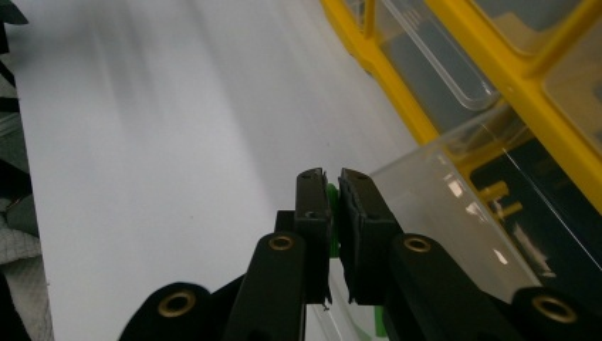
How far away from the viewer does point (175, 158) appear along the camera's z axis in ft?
0.886

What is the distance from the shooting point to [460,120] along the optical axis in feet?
0.598

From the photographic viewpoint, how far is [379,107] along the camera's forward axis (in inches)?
10.04

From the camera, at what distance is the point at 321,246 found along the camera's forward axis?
7.6cm

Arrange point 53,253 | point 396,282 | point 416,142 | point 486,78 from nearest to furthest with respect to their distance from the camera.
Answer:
point 396,282
point 486,78
point 416,142
point 53,253

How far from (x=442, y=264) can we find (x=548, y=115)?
0.093 metres

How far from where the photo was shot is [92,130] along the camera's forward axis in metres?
0.295

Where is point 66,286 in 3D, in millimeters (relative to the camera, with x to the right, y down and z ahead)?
(-188, 93, 246)

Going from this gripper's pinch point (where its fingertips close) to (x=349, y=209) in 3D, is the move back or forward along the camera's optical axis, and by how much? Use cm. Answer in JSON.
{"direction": "back", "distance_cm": 2.8}

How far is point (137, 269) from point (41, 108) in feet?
0.681

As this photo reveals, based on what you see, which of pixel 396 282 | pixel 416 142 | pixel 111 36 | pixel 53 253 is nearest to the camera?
pixel 396 282

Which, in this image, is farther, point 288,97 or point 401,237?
point 288,97

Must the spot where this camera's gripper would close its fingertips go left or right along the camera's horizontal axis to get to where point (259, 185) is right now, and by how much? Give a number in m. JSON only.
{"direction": "left", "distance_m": 0.042}

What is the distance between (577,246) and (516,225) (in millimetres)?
33

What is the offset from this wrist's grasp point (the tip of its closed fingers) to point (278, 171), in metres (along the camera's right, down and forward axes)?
(-0.026, -0.006, 0.138)

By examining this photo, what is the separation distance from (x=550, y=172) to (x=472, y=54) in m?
0.122

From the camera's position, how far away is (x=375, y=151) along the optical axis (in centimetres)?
24.3

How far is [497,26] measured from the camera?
0.127 metres

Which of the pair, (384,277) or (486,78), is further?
(486,78)

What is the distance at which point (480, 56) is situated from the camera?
0.437 feet

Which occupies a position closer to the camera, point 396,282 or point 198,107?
point 396,282

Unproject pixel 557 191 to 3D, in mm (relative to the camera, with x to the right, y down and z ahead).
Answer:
(166, 13, 198)

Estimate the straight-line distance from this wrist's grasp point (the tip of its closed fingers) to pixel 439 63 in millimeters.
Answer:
96

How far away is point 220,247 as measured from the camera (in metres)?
0.237

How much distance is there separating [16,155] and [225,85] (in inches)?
40.86

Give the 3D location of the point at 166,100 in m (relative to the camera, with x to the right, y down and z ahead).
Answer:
(-0.128, -0.067, 0.294)
